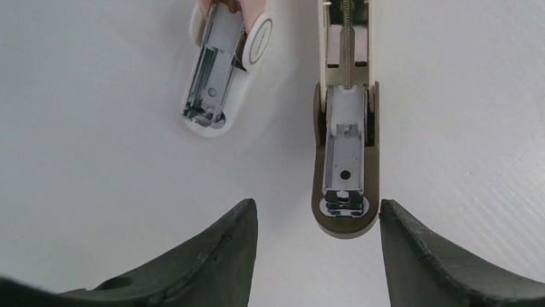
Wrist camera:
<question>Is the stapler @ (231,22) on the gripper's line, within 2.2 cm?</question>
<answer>No</answer>
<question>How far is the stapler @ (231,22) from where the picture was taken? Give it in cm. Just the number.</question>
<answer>16.0</answer>
